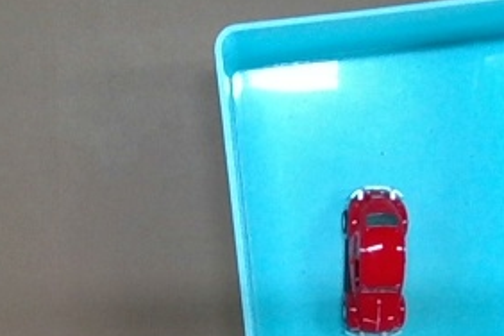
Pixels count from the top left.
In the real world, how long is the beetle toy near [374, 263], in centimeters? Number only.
11
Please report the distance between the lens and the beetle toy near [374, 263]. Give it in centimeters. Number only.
51
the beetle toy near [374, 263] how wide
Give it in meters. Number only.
0.04
